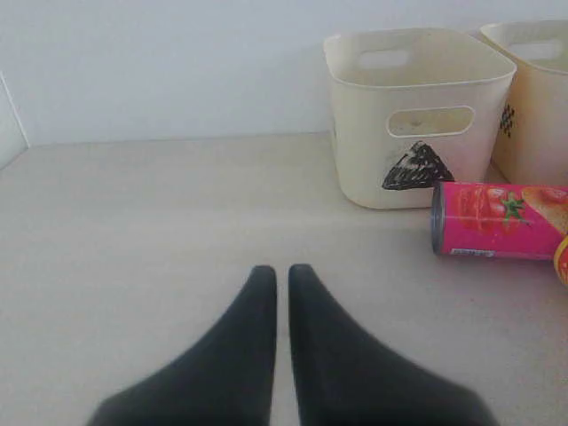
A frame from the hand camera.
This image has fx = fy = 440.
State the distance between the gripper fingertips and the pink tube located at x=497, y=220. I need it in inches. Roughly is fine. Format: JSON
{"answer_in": 12}
